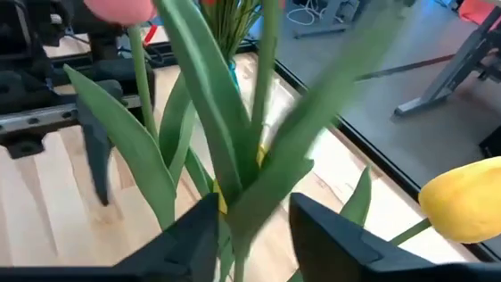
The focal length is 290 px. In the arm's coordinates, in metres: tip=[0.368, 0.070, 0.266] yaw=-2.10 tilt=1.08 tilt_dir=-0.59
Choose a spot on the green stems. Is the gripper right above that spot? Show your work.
Green stems: pixel (234, 146)
Spot straight below the gripper: (253, 225)
Offset right in the picture ≈ -0.011 m
Offset up in the picture ≈ 0.019 m
Picture right, in the arm's axes = (cos(yaw), sin(yaw)) = (cos(-2.10), sin(-2.10)) = (-0.505, -0.863)
Picture up, in the arm's axes = (-sin(yaw), cos(yaw)) = (0.863, -0.505)
Move = offset right × picture right + offset up × picture up = -0.011 × (-0.505, -0.863) + 0.019 × (0.863, -0.505) = (0.022, 0.000) m
Goal = tip + move = (0.368, 0.070) + (0.022, 0.000) = (0.390, 0.070) m
Distance to move = √(0.022² + 0.000²) = 0.022 m
Lined up (within 0.02 m)? 0.022 ≥ 0.02, so no
